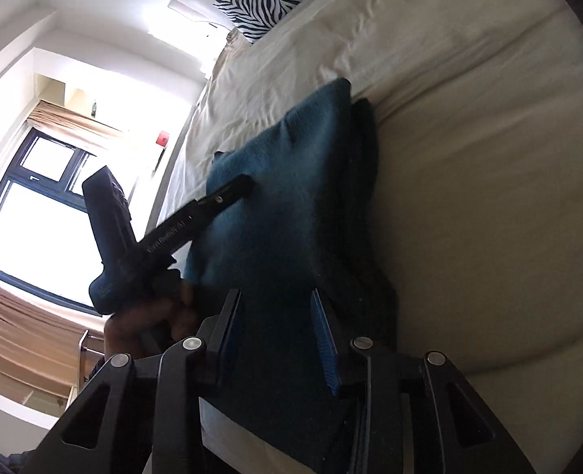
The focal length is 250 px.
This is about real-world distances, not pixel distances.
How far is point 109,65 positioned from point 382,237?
2590mm

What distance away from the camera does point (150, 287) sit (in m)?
0.177

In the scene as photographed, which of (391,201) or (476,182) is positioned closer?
(476,182)

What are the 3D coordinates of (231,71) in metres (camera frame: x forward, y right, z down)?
(0.653, -0.186, -0.540)

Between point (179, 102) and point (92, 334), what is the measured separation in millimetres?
2141

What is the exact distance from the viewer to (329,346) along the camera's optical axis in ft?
0.255

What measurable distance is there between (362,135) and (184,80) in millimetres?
2532

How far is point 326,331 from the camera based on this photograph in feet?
0.278

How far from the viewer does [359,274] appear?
115mm

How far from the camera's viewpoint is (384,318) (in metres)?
0.103

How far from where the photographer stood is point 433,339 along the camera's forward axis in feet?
0.278

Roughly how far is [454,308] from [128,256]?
0.699 feet

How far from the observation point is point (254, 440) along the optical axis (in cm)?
13.2

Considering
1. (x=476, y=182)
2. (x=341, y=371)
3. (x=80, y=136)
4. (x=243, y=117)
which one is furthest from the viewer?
(x=80, y=136)

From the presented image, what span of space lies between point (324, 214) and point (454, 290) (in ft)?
0.242

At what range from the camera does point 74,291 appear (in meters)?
1.687

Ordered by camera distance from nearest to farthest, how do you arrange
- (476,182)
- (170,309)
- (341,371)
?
1. (341,371)
2. (476,182)
3. (170,309)

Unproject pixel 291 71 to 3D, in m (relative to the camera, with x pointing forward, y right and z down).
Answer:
(0.287, 0.004, -0.229)

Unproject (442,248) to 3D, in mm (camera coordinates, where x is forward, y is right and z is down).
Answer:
(95, 68, 5)

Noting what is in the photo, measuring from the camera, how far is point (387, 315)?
4.11 inches

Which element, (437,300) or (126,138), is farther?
(126,138)

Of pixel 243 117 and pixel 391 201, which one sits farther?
pixel 243 117

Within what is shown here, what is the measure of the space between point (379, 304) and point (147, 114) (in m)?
2.672
